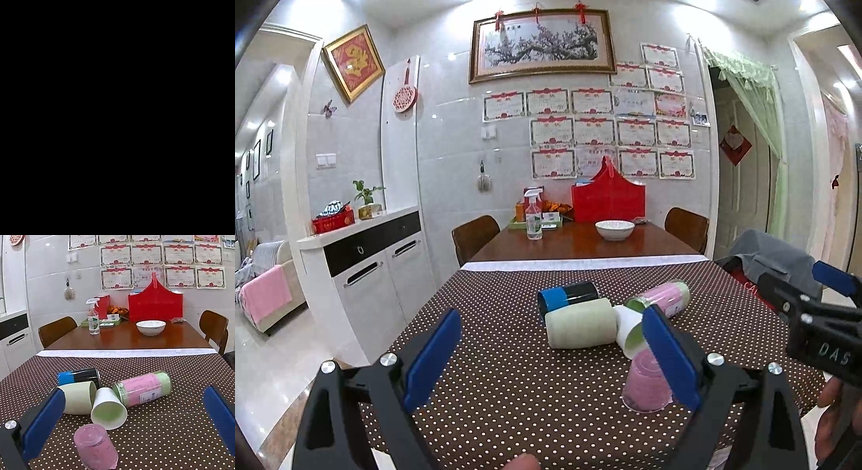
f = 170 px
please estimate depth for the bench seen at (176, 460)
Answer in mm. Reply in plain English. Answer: Roughly 251 mm from the viewpoint.
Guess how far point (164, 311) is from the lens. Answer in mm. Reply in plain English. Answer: Somewhere near 1237 mm.
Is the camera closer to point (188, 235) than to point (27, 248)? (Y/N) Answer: Y
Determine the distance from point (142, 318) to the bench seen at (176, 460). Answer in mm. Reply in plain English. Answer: They're about 1139 mm apart.
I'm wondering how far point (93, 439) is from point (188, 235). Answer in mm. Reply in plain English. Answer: approx 1563 mm
